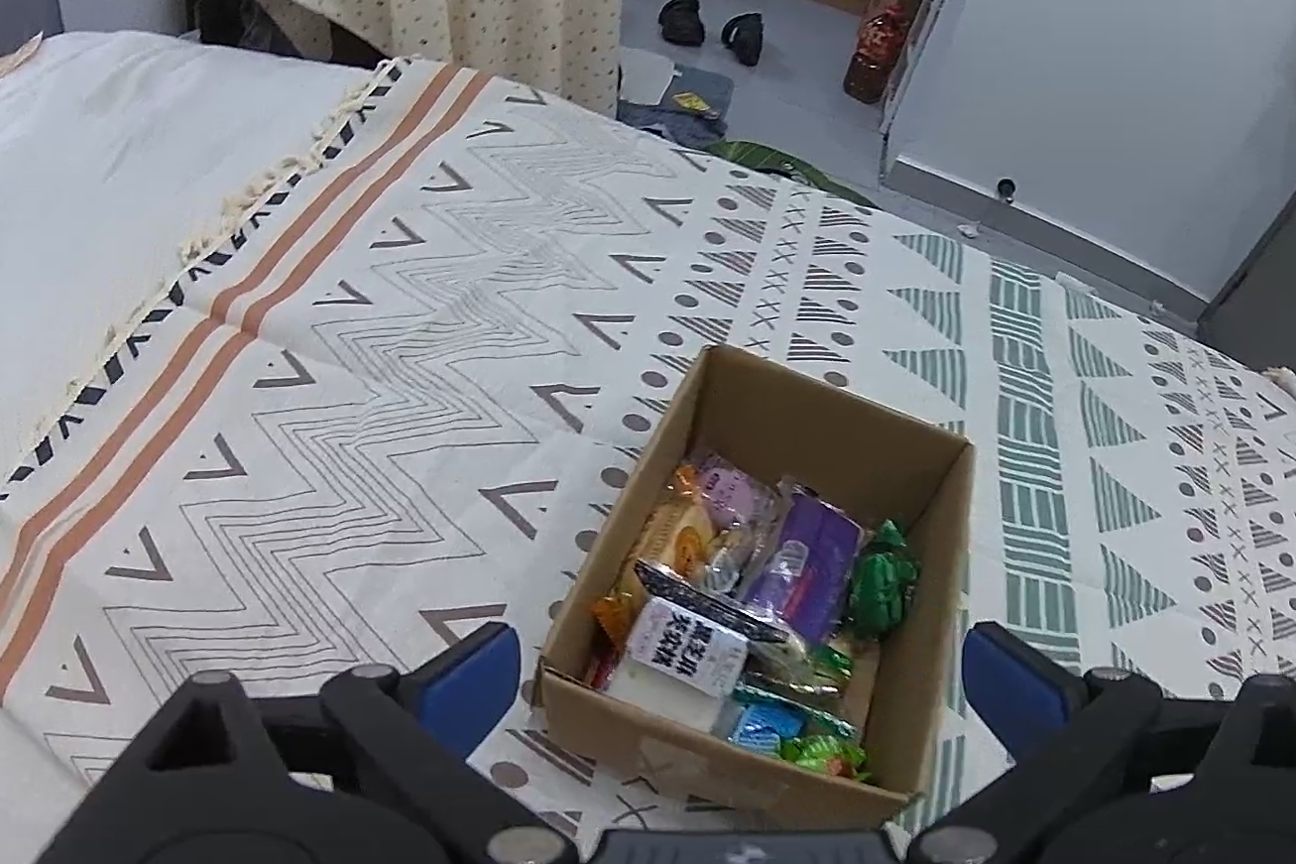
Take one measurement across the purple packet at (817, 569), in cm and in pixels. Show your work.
Actual size ≈ 4.4 cm
Opposite edges: (768, 550), (847, 581)
Size in pixels = √((847 - 768)² + (581 - 550)²) = 85 px
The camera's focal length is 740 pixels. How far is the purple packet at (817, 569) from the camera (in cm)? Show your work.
Distance from the camera = focal length × actual size / size in pixels = 740 × 4.4 / 85 = 38.3 cm
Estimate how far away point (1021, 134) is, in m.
1.489
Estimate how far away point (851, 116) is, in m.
1.810
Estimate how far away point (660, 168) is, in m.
0.657
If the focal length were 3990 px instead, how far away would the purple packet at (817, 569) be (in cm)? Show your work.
Distance from the camera = focal length × actual size / size in pixels = 3990 × 4.4 / 85 = 206.5 cm
